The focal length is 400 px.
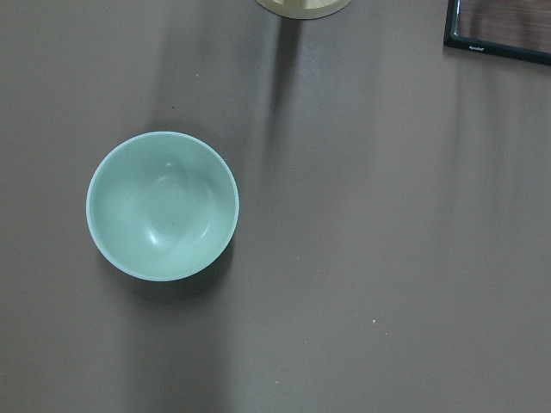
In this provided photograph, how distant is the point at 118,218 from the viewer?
0.39 meters

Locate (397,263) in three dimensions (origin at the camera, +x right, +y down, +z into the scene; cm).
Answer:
(12.6, 6.1, 41.4)

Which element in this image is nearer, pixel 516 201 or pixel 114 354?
pixel 114 354

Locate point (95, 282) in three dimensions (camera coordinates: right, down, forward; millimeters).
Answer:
(-181, 78, 399)

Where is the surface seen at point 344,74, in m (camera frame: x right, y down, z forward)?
(0.074, -0.143, 0.434)

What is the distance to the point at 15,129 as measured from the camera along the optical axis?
0.41 metres

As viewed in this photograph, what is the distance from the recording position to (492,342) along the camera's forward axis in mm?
410

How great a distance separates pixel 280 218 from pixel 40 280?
0.25 m

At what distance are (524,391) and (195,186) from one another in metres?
0.40

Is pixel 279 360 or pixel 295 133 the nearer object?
pixel 279 360

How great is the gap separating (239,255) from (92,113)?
0.21m

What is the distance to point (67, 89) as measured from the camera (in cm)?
41.9

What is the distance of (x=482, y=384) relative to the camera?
15.95 inches

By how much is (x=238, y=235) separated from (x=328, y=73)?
200mm

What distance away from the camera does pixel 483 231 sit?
0.42 metres

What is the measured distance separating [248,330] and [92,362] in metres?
0.15

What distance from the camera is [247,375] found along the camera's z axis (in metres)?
0.40

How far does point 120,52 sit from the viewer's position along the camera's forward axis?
426 millimetres

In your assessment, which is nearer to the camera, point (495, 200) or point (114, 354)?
point (114, 354)

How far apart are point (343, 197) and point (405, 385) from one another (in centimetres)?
20.0

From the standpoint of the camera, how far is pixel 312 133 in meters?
0.42
